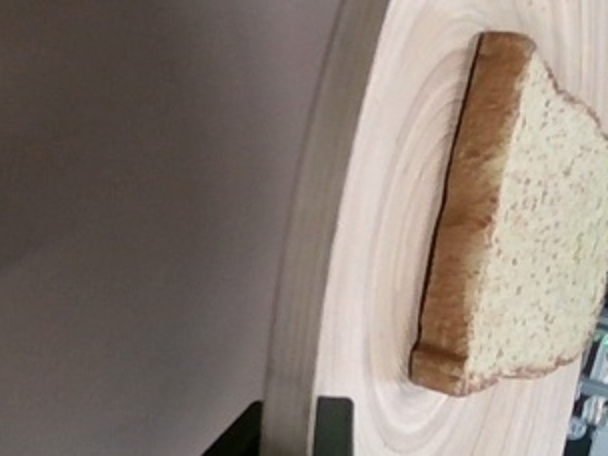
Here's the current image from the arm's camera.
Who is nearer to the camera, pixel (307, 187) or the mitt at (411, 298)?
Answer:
can't see any mitt
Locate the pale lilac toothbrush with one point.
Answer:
not found
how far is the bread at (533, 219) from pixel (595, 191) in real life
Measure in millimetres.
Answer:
about 51 millimeters
